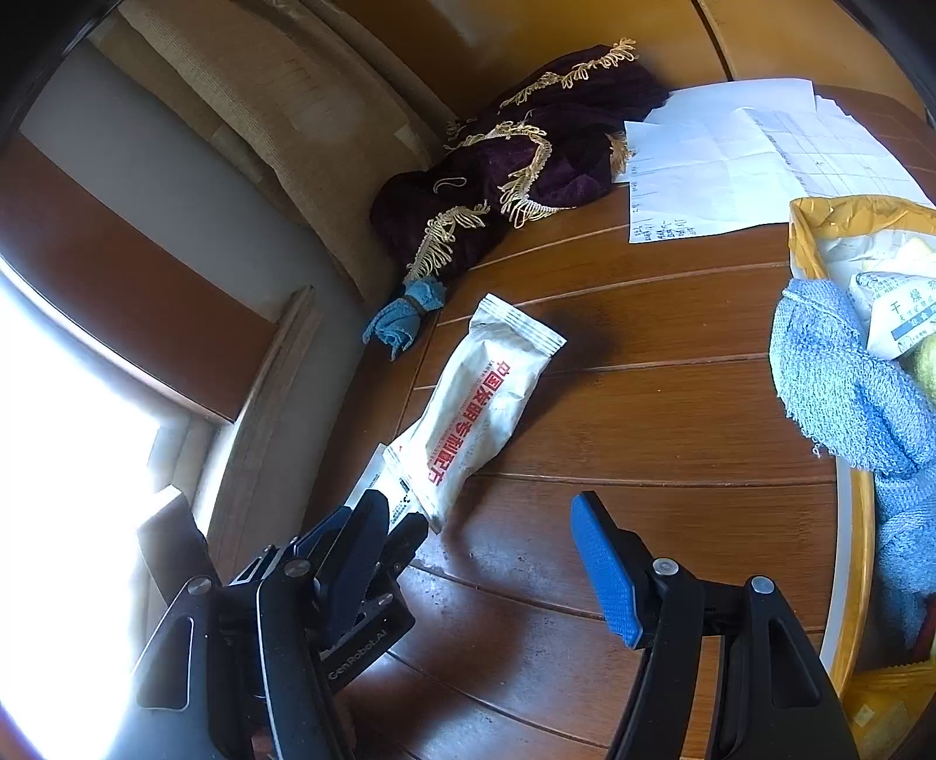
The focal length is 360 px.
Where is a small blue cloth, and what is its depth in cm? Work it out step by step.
Position in the image: (403, 315)
Opposite edges: (382, 343), (434, 279)
Apparent size = sqrt((434 - 382)^2 + (343 - 279)^2) = 82 px
True size: about 7.4 cm
Distance = focal length * true size / apparent size = 360 * 7.4 / 82 = 32.5 cm
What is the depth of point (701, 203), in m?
0.196
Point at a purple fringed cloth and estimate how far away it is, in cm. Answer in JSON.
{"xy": [527, 157], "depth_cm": 26.5}
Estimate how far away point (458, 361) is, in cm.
19.8
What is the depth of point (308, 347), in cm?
33.6
